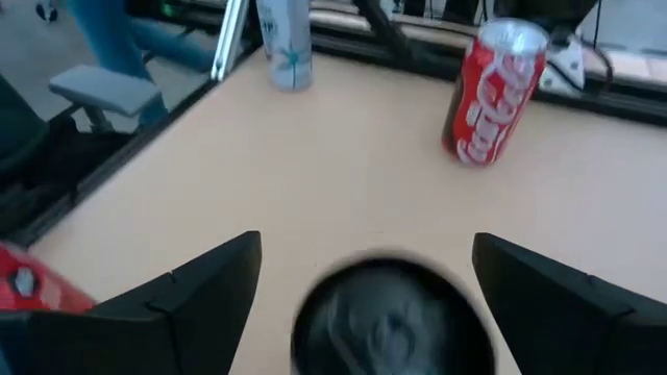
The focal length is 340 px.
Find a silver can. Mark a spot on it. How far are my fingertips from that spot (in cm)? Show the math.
Where the fingertips would meet: pixel (369, 246), depth ≈ 10.9 cm
Silver can: pixel (278, 45), depth ≈ 38.6 cm
Ahead = object depth − fingertip depth = 38.6 − 10.9 = 27.7 cm
Right of the fingertips ≈ -7.7 cm
Down from the fingertips ≈ -18.4 cm
Straight-line distance = √(ahead² + right² + down²) = √(27.7² + (-7.7)² + (-18.4)²) = 34.1 cm
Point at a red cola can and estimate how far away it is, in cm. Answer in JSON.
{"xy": [505, 53], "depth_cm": 26.0}
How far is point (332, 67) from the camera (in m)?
0.479
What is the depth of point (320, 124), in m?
0.395
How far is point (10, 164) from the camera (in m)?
0.610
